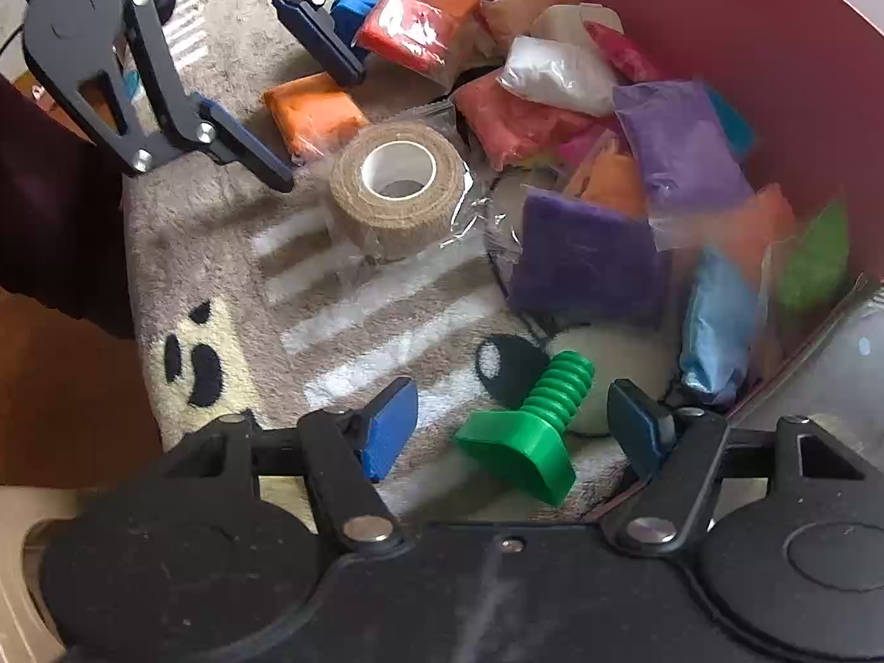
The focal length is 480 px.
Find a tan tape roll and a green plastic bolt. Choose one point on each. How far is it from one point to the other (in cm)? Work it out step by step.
Tan tape roll: at (398, 178), depth ≈ 18.3 cm
Green plastic bolt: at (520, 445), depth ≈ 12.8 cm
Offset across the image ≈ 9.8 cm
Depth offset = 18.3 − 12.8 = 5.5 cm
Straight-line distance = √(offset across the image² + depth offset²) = √(9.8² + 5.5²) = 11.2 cm
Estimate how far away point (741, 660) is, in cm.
3.4
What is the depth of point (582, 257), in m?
0.168
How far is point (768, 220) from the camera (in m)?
0.175
